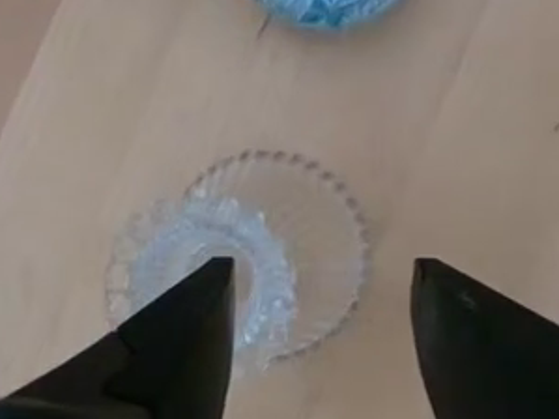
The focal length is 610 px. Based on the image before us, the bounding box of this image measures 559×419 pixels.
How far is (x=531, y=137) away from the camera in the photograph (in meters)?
0.194

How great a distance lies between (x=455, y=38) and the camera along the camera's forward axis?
0.197m

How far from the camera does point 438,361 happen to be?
0.094 m

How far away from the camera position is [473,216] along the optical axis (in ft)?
0.645

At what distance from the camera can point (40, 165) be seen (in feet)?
0.708

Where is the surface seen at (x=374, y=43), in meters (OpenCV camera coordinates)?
(0.032, -0.055, 0.200)

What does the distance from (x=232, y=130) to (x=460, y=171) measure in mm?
77

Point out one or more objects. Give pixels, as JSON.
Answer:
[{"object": "clear glass candle stick holder", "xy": [258, 251]}]

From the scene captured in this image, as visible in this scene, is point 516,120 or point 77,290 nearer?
point 516,120

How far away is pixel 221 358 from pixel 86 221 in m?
0.139

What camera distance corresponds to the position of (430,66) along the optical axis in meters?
0.198

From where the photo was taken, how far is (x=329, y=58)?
0.663 feet

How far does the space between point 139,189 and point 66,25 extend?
6.6 cm

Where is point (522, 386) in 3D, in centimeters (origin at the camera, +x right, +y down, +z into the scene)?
(2.8, 2.0, 7.0)

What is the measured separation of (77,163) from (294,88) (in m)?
0.082

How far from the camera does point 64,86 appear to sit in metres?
0.214
